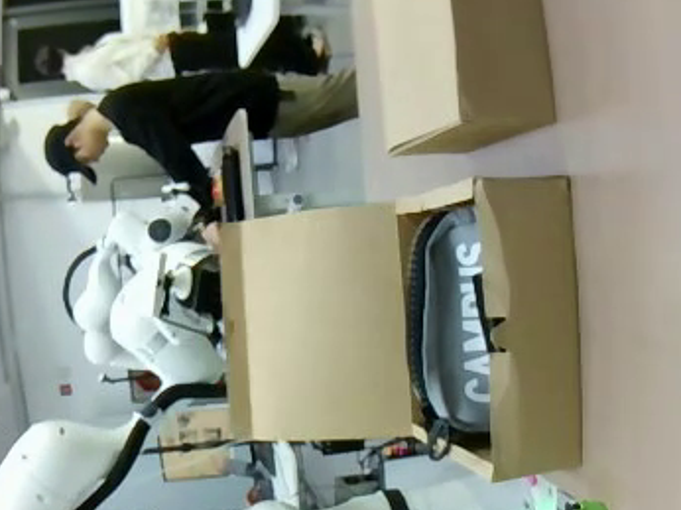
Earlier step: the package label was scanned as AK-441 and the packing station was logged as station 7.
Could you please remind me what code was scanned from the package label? The code scanned from the package label was AK-441.
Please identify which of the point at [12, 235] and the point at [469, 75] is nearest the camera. The point at [469, 75]
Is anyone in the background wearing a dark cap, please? Yes, a person in dark clothing is wearing a dark cap.
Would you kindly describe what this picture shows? The picture, which appears turned on its side, shows an open cardboard box holding a grey pouch on a table, with another cardboard box beside it and white robot arms and people in the background.
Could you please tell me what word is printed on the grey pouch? The word "CAMPUS" is printed on it in white letters.
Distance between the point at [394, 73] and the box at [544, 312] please 27.0 centimeters
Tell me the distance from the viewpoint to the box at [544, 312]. 57.2 centimeters
